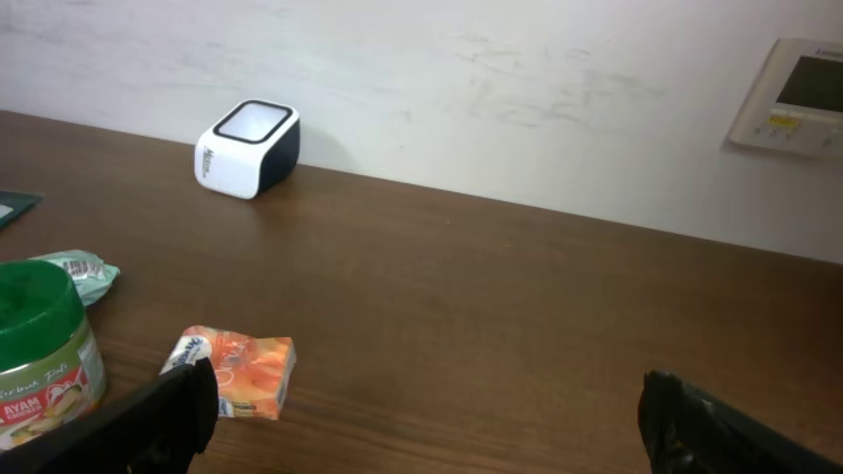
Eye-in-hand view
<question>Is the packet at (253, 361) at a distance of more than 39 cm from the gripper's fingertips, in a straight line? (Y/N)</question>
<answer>N</answer>
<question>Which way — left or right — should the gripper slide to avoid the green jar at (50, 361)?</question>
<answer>right</answer>
